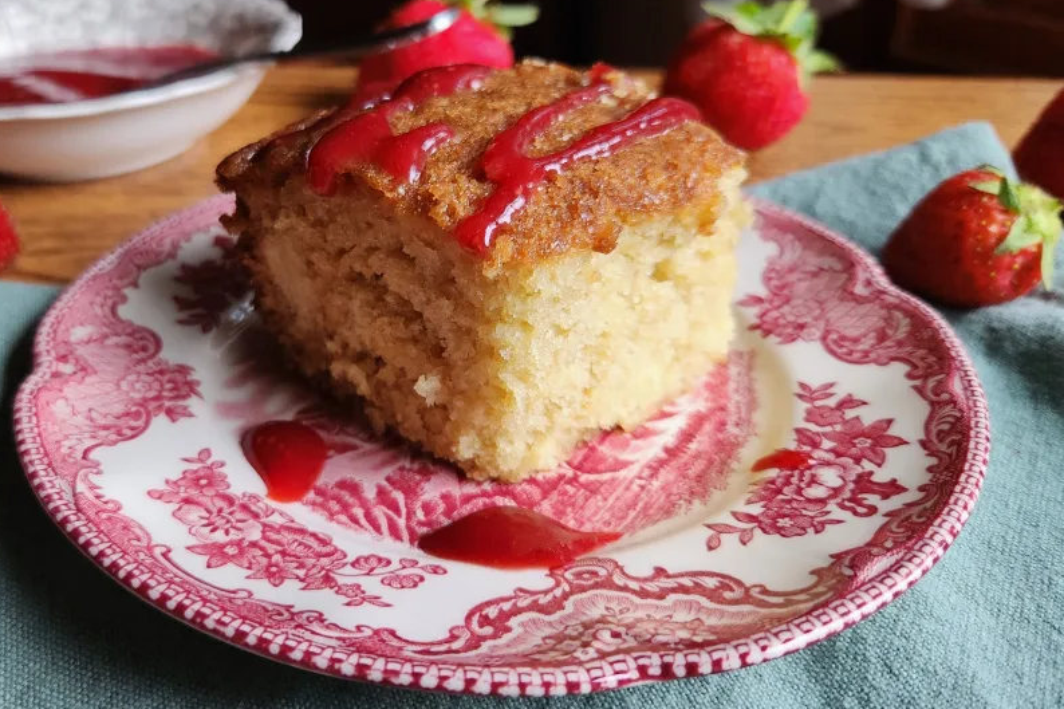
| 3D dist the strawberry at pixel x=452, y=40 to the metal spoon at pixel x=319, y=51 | 3.6 cm |
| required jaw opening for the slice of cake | 7.2 cm |
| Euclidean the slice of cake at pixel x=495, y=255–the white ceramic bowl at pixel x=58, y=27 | 19.9 cm |
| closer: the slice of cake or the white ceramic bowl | The slice of cake |
